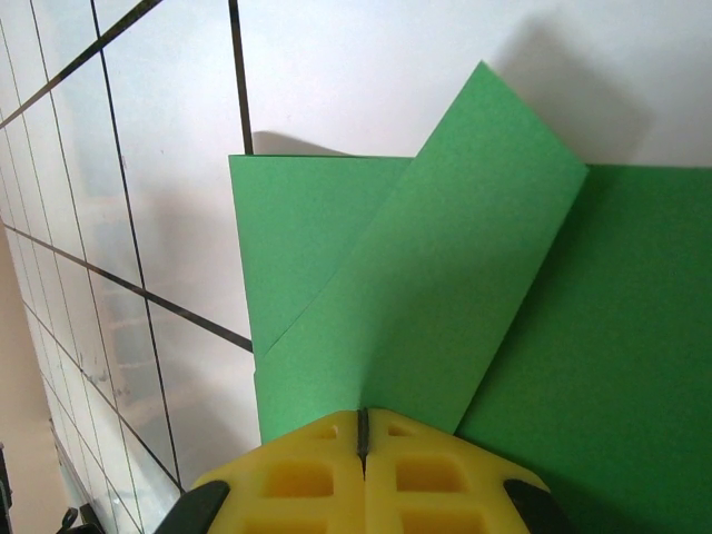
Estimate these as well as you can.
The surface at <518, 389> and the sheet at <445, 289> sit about 1.9 centimeters from each other.
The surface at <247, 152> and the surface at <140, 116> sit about 7.0 centimeters from each other.
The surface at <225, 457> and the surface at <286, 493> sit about 10.5 centimeters from each other.
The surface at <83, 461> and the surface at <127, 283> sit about 37.5 centimeters from each other.
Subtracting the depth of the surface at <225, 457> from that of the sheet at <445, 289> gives -9.0 centimeters.
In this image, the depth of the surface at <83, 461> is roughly 46.6 centimeters.
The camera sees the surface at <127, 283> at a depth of 20.6 centimeters.
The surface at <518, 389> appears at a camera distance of 6.8 centimeters.
